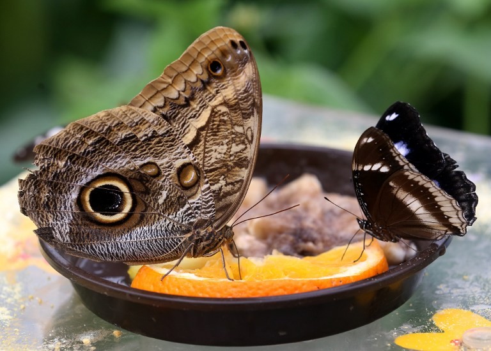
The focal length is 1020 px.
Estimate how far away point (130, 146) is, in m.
0.337
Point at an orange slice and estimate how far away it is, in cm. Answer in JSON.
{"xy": [263, 273], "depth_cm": 33.1}
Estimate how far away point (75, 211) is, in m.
0.335
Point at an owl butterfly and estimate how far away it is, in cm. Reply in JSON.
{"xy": [155, 163], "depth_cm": 33.9}
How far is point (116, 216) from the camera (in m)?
0.339
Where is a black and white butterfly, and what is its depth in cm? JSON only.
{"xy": [408, 181], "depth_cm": 34.1}
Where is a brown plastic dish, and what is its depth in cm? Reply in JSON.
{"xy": [252, 310], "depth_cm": 30.2}
